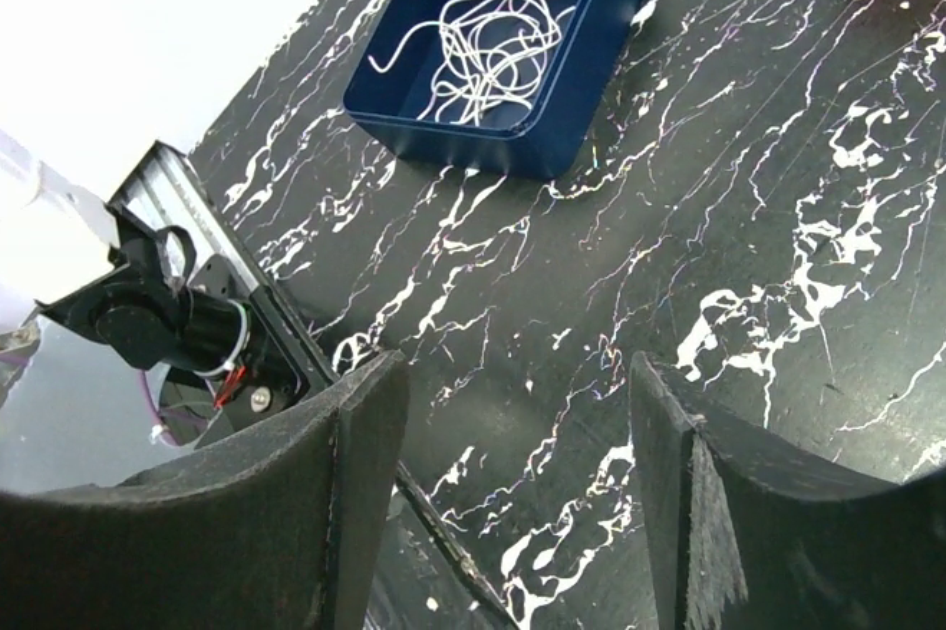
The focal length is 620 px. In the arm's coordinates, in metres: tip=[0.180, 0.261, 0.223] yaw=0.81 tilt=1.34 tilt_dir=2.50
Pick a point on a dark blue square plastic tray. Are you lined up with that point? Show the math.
Dark blue square plastic tray: at (523, 142)
Spot straight below the gripper: (715, 480)
Error right in the image: about -0.083 m
Error up in the image: about 0.208 m
Image right, in the arm's axes = (cos(yaw), sin(yaw)) = (cos(0.81), sin(0.81)) = (0.689, 0.724)
Image up, in the arm's axes = (-sin(yaw), cos(yaw)) = (-0.724, 0.689)
Move = error right * image right + error up * image up = -0.083 * (0.689, 0.724) + 0.208 * (-0.724, 0.689) = (-0.208, 0.083) m
New position = tip + move = (0.180, 0.261) + (-0.208, 0.083) = (-0.028, 0.344) m
Distance to move = sqrt((-0.208)^2 + 0.083^2) = 0.224 m
Lined up (within 0.02 m)? 0.224 >= 0.02, so no
